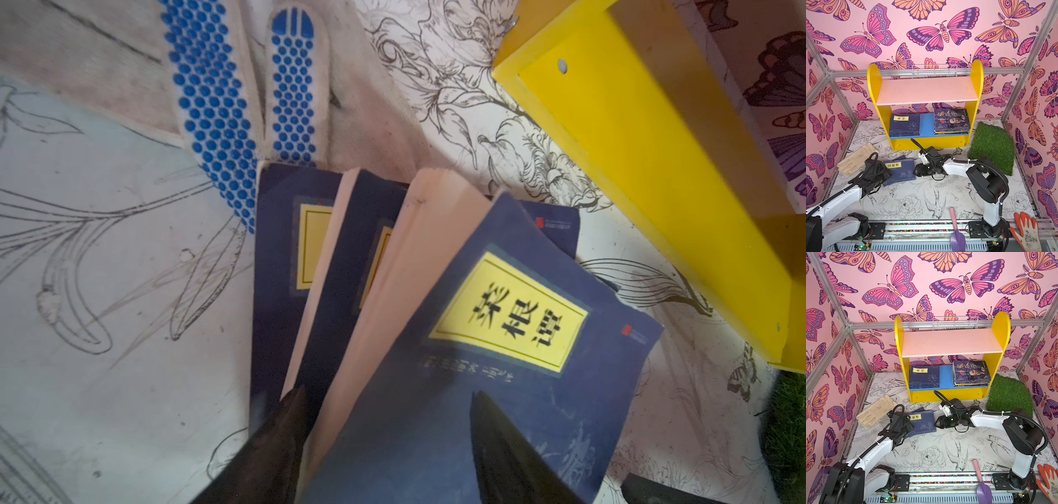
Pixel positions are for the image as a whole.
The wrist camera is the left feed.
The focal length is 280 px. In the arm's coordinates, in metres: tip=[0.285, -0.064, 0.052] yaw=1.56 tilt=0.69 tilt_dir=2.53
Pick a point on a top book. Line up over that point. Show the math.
Top book: at (523, 357)
Where the gripper would land: (384, 409)
Gap right in the picture ≈ 0.065 m
Gap up in the picture ≈ 0.009 m
Picture right, in the arm's axes = (cos(yaw), sin(yaw)) = (cos(1.56), sin(1.56)) = (0.011, 1.000)
Picture up, in the arm's axes = (-sin(yaw), cos(yaw)) = (-1.000, 0.011)
Move = gap right × picture right + gap up × picture up = 0.065 × (0.011, 1.000) + 0.009 × (-1.000, 0.011) = (-0.008, 0.065) m
Target = tip + move = (0.285, -0.064) + (-0.008, 0.065) = (0.277, 0.001) m
Length of the move = √((-0.008)² + 0.065²) = 0.065 m
Lined up already (within 0.02 m)? 0.065 ≥ 0.02, so no
